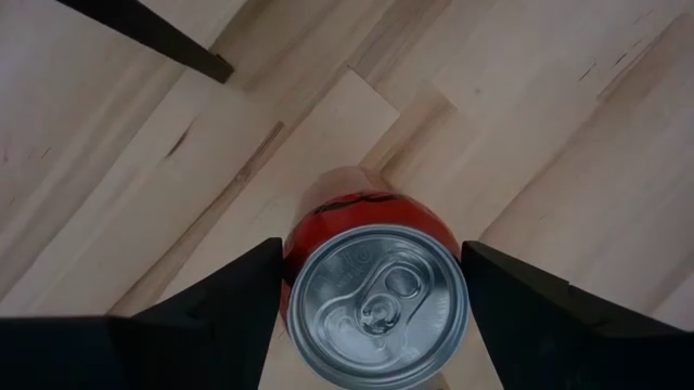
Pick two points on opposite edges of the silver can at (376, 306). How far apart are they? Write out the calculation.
True span ≈ 5.0 cm
Endpoints: (290, 306), (467, 306)
Apparent span = 467 − 290 = 177 px
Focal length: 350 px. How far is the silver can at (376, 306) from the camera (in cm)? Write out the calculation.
Depth = focal length × true span / apparent span = 350 × 5.0 / 177 = 9.9 cm
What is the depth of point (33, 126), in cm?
19.7
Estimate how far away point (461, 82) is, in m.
0.212
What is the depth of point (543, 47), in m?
0.212
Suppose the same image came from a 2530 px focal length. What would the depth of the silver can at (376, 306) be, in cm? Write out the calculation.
Depth = focal length × true span / apparent span = 2530 × 5.0 / 177 = 71.5 cm
